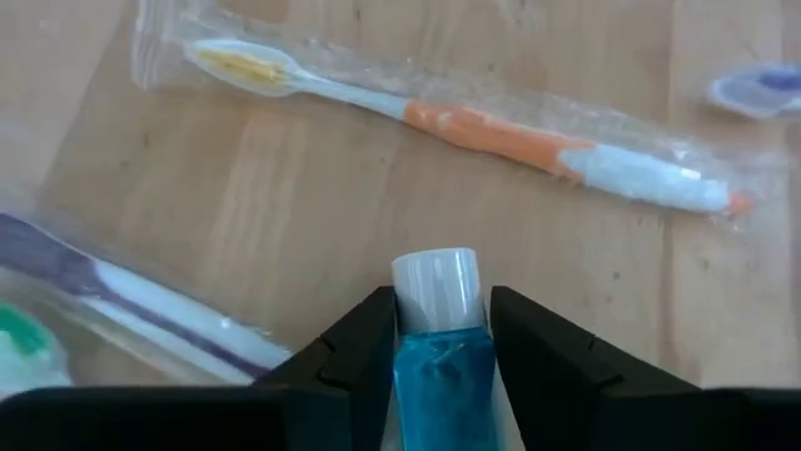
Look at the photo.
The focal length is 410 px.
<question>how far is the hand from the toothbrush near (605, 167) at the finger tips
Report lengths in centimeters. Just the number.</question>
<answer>6.9</answer>
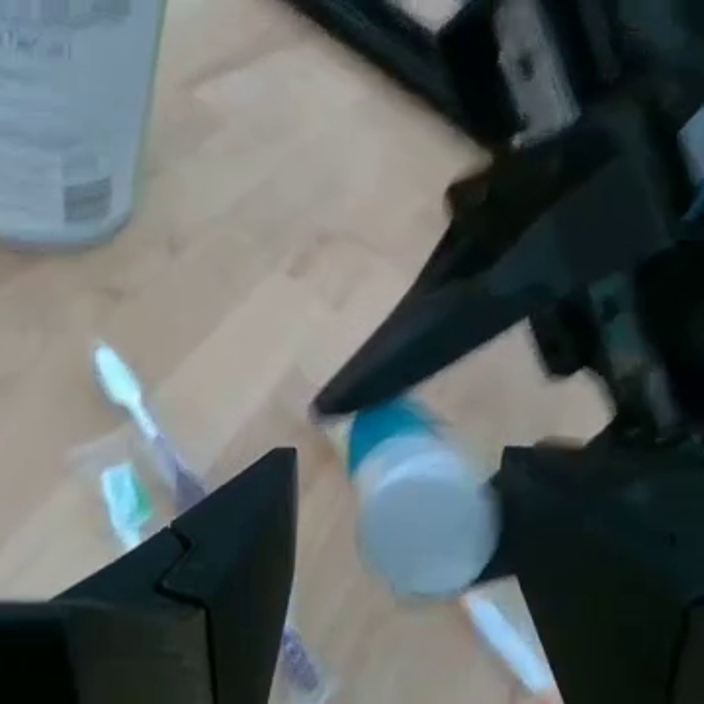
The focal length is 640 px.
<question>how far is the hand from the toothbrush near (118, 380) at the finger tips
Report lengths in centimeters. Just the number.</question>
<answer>22.4</answer>
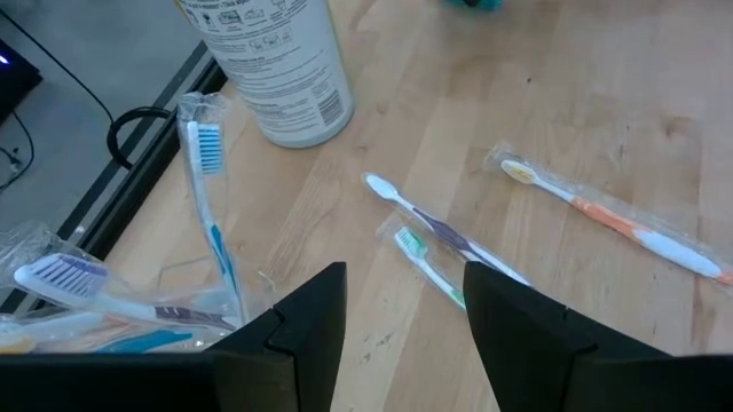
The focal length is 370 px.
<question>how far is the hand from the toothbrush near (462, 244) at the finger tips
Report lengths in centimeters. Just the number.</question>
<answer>20.4</answer>
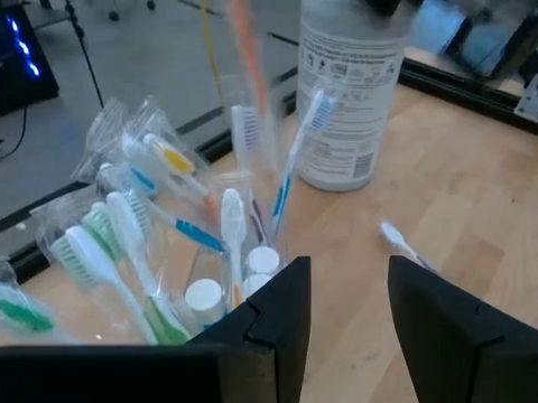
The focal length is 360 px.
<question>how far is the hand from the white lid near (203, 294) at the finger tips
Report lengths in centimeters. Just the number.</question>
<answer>14.3</answer>
